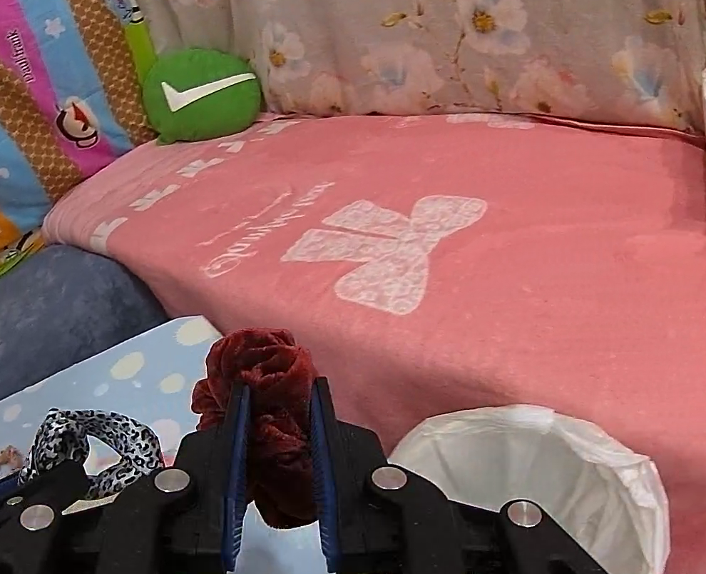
Straight-line distance, the spot at (265, 11) to the dark red velvet scrunchie @ (264, 378): 1159 millimeters.
From the lens, the spot at (136, 255) is about 738 millimeters away.
The spot at (265, 11) is at a depth of 988 millimeters.
The spot at (294, 445) lies at roughly 114 millimeters from the camera.
